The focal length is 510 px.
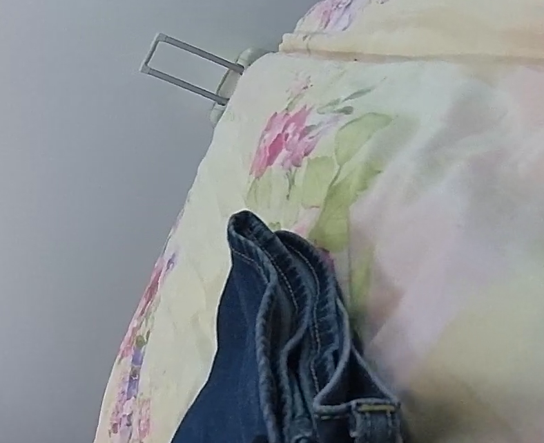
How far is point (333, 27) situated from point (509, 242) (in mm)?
651

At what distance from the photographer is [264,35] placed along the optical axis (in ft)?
6.86

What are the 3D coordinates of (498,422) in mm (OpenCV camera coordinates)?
(63, 55, 127)

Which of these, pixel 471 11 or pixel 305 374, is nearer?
pixel 305 374

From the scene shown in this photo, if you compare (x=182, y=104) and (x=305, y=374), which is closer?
(x=305, y=374)

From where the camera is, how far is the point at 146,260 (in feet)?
7.56

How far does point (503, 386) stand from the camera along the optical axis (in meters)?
0.13

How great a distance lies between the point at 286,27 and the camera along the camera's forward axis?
6.881 feet

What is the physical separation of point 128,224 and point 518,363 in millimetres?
2227

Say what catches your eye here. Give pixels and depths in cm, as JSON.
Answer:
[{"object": "bunched waistband", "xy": [308, 347], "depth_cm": 16.1}]

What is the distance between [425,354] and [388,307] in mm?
34

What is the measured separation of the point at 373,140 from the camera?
0.29 m

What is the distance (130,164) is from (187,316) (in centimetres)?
168.4

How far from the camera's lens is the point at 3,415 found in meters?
2.44

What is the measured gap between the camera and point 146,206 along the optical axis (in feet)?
7.32

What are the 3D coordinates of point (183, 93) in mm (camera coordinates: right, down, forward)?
(-370, -541, 2113)

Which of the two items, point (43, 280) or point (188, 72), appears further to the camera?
point (43, 280)

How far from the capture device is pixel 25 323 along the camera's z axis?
2314 mm
